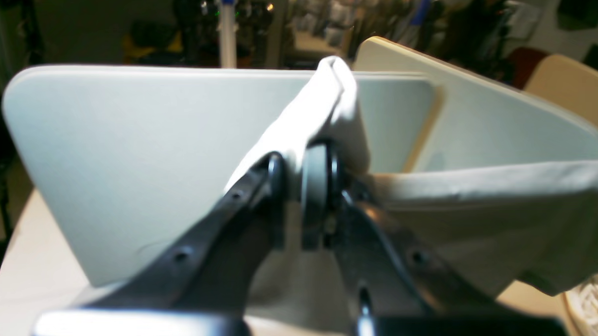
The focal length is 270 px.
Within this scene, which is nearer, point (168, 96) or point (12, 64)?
point (168, 96)

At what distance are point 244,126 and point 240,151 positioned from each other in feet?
0.153

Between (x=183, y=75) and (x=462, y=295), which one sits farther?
(x=183, y=75)

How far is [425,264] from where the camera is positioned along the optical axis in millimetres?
60

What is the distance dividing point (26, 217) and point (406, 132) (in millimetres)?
1004

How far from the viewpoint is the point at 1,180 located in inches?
27.04

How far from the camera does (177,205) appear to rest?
49.9 cm

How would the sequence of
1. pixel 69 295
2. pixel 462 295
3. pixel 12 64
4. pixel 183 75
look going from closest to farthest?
pixel 462 295
pixel 183 75
pixel 69 295
pixel 12 64

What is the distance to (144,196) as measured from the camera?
0.467 m

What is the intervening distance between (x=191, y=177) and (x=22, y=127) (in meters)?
0.225

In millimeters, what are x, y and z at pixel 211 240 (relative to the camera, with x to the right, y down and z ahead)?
(-22, 18, 65)

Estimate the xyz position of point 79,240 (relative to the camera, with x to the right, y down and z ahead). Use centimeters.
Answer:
(-39.3, 13.0, 47.3)

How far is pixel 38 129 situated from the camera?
35.1 cm

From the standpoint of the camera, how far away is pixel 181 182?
0.474m

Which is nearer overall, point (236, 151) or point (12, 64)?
point (236, 151)

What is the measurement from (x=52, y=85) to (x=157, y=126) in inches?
4.98

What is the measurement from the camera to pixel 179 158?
0.448 meters

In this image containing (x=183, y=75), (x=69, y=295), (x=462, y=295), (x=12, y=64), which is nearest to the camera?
(x=462, y=295)

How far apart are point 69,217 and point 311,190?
1.710 feet

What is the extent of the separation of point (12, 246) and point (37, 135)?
0.485 m

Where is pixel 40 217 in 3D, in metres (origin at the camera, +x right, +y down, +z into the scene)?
(-0.690, 0.131, 0.704)

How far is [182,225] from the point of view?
526 millimetres

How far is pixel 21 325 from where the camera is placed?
0.486 metres
